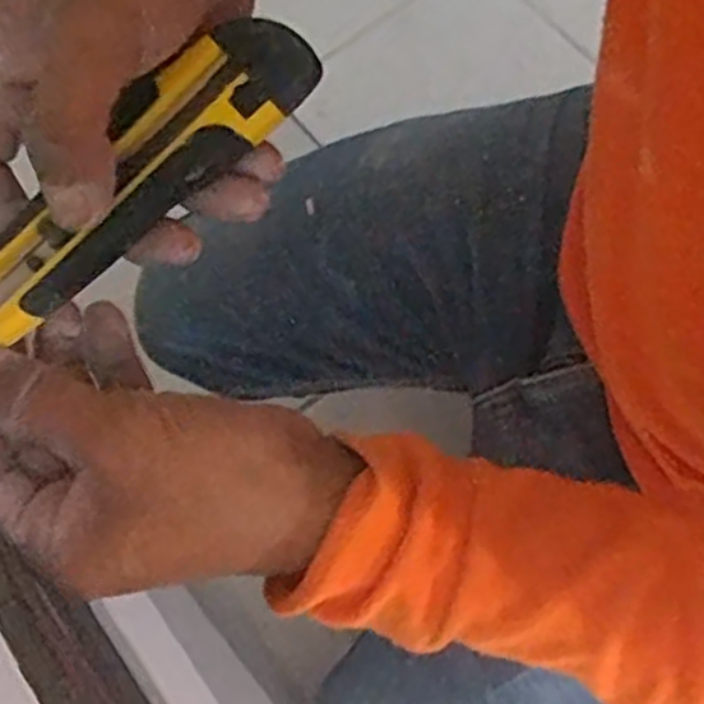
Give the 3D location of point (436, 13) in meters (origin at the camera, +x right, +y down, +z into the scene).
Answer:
(0.094, -0.371, 0.954)

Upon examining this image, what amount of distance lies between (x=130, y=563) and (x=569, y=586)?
0.136 meters

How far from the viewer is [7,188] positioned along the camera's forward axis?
0.306 meters

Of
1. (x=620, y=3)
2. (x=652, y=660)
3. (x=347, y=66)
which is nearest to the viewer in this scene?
(x=652, y=660)

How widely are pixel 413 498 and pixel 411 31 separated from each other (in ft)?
2.564

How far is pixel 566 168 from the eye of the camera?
512 millimetres

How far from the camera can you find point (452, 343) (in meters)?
0.524

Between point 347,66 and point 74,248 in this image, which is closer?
point 74,248

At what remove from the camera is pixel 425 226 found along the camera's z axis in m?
0.528

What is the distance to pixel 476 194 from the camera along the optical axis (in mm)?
526

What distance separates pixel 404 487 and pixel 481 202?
28.8 cm

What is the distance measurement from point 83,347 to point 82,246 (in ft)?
0.145

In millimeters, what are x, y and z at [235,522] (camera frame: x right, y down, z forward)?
(-35, 52, 273)

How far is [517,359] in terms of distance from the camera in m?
0.505

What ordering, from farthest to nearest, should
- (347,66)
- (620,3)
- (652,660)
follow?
1. (347,66)
2. (620,3)
3. (652,660)

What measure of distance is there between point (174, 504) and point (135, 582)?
34mm

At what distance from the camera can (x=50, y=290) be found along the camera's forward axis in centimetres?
28.8

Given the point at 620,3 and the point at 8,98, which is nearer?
the point at 8,98

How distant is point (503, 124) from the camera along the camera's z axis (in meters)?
0.534

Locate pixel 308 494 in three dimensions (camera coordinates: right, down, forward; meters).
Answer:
(-0.013, 0.044, 0.273)

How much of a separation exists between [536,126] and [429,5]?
1.614 feet

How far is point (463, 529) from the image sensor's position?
0.275 m
